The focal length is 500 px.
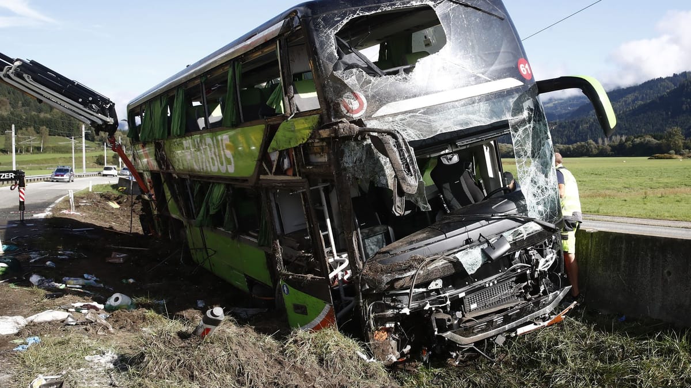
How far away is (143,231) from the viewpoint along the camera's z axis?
15.1 m

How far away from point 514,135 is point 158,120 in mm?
6941

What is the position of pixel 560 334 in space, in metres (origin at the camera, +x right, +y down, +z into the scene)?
(2.27, 1.48, 5.32)

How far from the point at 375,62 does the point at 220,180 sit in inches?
108

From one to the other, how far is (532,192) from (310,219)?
7.54 feet

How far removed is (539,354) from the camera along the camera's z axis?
5047mm

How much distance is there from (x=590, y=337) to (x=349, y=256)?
2.74 meters

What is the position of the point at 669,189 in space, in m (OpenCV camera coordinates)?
(16.16, -0.23, 25.12)

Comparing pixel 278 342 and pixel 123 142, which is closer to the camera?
pixel 278 342

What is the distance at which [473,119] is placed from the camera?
4.85 m

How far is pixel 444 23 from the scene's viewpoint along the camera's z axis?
516cm

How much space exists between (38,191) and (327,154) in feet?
97.8

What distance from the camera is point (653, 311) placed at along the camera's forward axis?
564 cm

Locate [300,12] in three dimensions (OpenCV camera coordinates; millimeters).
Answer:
(-415, -1685, 4688)

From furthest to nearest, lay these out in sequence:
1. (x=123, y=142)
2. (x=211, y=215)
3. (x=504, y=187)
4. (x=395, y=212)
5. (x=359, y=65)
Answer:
1. (x=123, y=142)
2. (x=211, y=215)
3. (x=504, y=187)
4. (x=359, y=65)
5. (x=395, y=212)

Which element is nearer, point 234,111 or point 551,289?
point 551,289

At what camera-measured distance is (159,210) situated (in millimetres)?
12102

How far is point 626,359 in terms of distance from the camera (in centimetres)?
478

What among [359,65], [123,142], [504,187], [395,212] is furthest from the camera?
[123,142]

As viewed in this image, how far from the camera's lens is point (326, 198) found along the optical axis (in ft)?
16.9

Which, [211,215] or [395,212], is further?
[211,215]

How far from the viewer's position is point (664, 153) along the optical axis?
183 feet

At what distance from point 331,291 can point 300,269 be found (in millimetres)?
672
